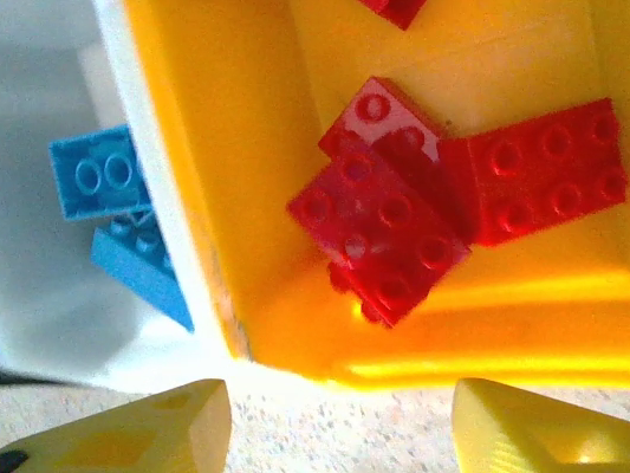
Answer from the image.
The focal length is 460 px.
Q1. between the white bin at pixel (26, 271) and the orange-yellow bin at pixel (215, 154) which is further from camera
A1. white bin

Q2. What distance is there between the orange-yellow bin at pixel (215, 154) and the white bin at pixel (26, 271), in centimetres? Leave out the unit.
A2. 12

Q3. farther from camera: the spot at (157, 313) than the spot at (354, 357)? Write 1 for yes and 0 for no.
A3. 1

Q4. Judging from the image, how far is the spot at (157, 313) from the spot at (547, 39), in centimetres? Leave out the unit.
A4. 22

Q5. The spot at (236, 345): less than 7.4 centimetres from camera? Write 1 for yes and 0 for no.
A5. 0

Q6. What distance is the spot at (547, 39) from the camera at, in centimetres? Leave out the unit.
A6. 14

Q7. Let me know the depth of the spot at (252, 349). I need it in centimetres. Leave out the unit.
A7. 13

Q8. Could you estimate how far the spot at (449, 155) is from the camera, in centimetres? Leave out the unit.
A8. 13

